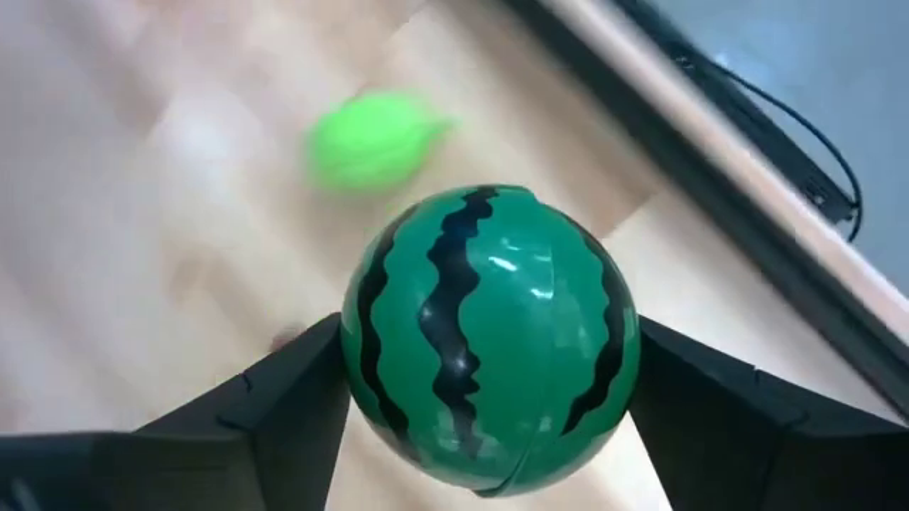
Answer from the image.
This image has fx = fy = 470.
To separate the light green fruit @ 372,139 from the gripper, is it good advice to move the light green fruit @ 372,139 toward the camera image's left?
yes

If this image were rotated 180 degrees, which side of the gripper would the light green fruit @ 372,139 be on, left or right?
right

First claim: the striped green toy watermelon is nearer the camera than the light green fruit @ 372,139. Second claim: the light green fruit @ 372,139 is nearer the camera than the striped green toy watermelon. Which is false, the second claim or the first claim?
the second claim

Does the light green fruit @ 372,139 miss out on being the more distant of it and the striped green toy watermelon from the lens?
no

